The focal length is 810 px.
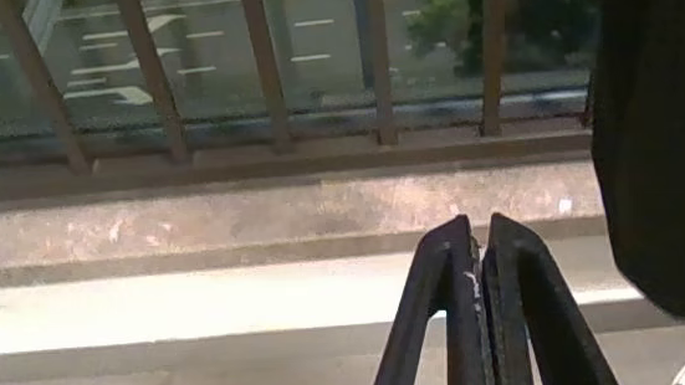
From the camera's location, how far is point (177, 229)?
1.051m

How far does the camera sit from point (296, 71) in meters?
0.996

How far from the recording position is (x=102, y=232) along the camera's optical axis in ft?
3.474

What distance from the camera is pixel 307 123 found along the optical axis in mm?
1046

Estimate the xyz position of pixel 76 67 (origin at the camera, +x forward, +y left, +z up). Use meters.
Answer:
(1.002, 0.306, 0.143)

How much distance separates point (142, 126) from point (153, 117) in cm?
2.2

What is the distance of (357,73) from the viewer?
0.997m

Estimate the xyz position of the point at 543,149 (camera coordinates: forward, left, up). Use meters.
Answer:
(1.032, -0.260, 0.054)

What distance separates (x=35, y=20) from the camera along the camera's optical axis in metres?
0.958

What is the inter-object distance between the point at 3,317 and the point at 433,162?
2.055ft

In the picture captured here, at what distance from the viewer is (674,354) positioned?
113.4cm

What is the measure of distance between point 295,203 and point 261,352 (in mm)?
272

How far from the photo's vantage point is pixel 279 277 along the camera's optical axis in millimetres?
1092

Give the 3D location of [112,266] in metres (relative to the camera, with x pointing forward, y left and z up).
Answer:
(1.042, 0.283, -0.094)

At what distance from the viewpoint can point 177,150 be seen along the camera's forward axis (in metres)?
1.041
